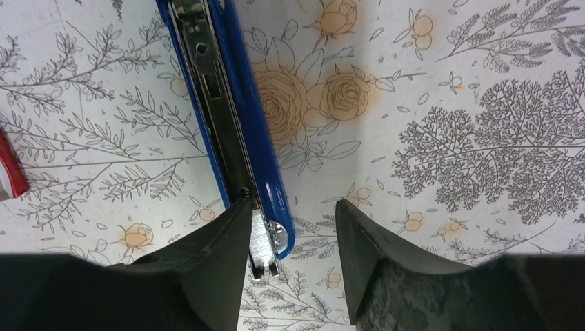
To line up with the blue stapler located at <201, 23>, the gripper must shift left.
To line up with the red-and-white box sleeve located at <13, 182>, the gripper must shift left.
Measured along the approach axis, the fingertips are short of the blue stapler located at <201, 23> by 3.9 cm.
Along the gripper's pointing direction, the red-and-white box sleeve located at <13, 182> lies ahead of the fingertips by 1.5 cm.
